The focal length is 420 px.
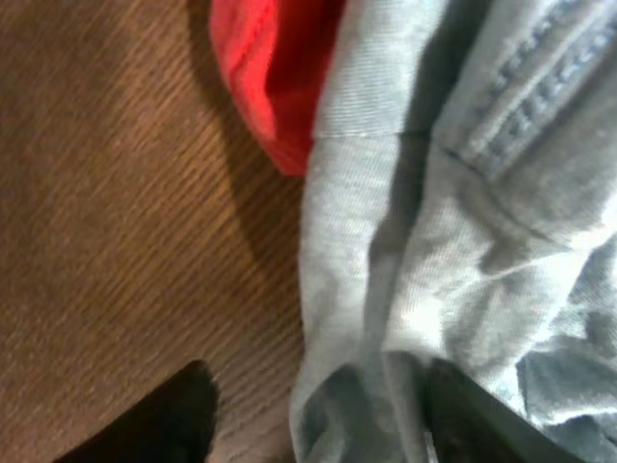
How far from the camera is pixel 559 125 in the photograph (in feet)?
0.201

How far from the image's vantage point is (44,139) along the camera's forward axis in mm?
107

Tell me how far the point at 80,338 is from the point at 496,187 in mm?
112

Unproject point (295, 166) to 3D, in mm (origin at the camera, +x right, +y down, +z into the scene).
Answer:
(-3, -14, 92)

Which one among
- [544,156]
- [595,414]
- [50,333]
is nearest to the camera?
[544,156]

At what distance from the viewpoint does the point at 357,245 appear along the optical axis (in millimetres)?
79

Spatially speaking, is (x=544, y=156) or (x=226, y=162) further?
(x=226, y=162)

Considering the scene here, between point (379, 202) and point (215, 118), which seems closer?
point (379, 202)

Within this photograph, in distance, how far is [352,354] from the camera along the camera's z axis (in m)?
0.090

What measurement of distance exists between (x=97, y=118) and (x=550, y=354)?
118mm

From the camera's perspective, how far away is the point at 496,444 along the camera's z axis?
0.061 meters

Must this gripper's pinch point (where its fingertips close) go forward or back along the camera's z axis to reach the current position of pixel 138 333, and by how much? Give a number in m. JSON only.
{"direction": "forward", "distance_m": 0.020}

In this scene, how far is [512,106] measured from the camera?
6.3 centimetres

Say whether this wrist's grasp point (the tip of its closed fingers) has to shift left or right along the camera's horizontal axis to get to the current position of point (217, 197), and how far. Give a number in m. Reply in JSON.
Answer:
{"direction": "left", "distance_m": 0.025}

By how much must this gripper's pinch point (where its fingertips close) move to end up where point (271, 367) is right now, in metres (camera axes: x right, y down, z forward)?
(-0.012, 0.002, 0.019)

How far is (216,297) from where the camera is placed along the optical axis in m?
0.111

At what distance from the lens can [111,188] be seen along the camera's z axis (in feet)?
0.354

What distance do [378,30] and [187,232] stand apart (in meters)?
0.068

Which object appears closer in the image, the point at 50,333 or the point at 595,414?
the point at 595,414

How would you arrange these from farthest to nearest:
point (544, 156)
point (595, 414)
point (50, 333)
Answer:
point (50, 333) → point (595, 414) → point (544, 156)

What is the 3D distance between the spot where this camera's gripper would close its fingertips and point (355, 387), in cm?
0.9

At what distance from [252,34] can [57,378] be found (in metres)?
0.107

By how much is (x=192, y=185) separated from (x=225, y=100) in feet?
0.074

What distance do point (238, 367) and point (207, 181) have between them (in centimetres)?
5.1

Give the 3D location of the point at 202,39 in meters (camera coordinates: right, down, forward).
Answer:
(-0.025, -0.046, 0.099)

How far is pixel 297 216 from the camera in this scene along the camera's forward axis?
10.5cm

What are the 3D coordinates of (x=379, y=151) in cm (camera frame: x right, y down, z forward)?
(1.2, -1.4, 7.3)
